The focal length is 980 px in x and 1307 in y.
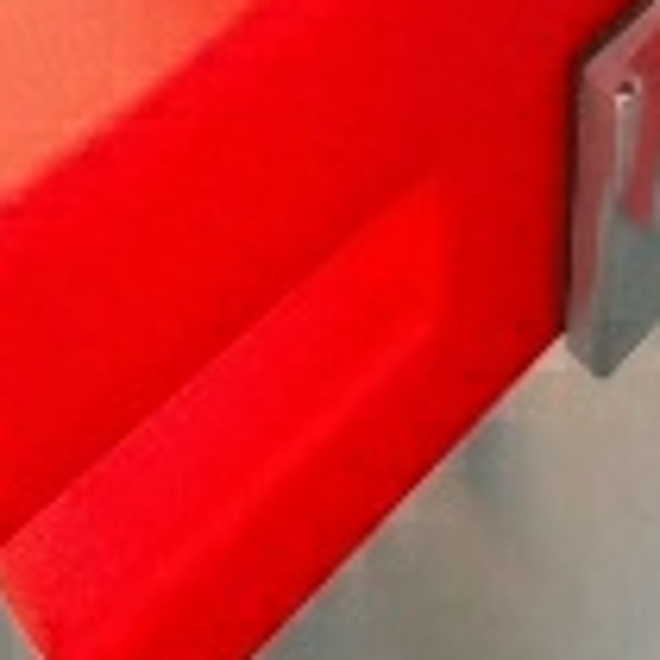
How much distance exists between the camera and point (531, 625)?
294mm

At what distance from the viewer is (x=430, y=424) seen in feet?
0.39

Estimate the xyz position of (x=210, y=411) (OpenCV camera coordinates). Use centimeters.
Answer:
(-1.2, 0.6, 10.3)

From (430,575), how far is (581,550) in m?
0.05

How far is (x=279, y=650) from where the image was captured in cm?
30.6

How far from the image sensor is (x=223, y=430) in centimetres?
10.2

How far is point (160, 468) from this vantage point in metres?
0.10

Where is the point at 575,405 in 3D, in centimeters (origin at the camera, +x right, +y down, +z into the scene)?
(8.4, 1.9, 33.0)

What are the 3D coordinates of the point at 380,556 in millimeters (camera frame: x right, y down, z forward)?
(17, 55, 315)

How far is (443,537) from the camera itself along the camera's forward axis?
0.31m

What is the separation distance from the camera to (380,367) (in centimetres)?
10.9

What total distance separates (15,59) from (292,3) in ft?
0.07

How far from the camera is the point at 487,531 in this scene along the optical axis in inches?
12.31

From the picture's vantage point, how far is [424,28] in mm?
93

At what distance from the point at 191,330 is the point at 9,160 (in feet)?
0.06
